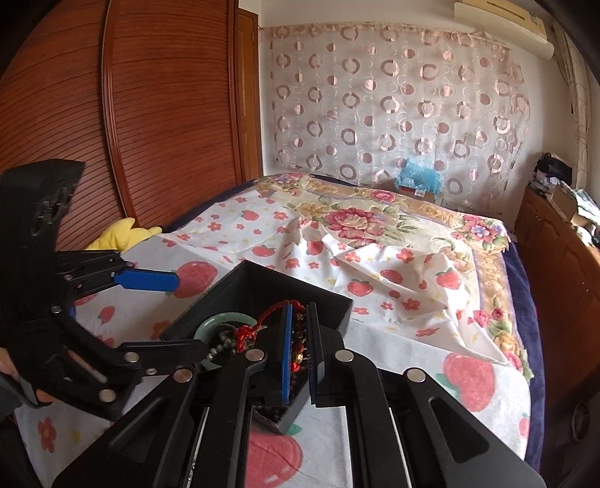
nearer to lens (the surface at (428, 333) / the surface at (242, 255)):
The surface at (428, 333)
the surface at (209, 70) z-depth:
80.0cm
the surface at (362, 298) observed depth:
61.7cm
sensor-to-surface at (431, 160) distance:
152.9cm
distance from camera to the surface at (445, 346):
32.5cm
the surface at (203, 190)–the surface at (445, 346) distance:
116.6cm
